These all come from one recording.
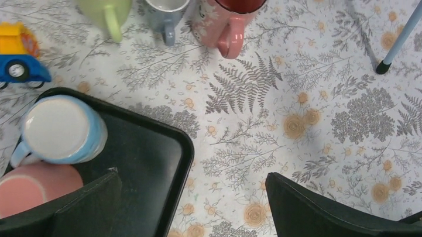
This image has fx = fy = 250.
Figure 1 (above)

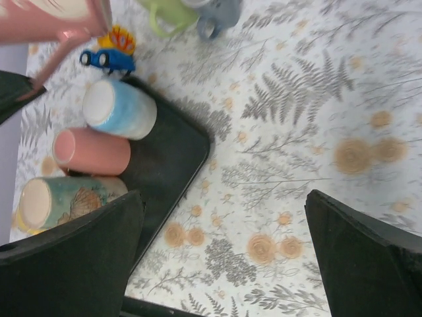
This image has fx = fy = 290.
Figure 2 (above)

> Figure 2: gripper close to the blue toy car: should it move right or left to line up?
Left
